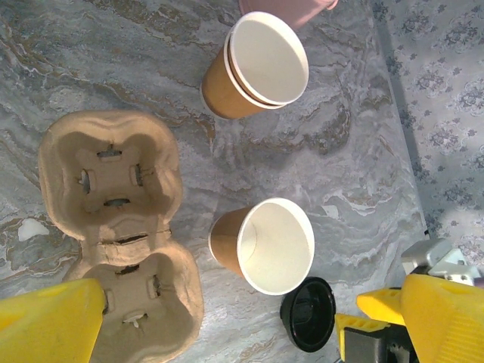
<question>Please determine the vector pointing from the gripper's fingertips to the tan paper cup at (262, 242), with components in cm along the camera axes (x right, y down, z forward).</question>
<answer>[1.9, 3.6, 25.9]</answer>
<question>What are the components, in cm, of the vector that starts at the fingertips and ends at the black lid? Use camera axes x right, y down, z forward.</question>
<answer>[8.2, 13.4, 30.2]</answer>
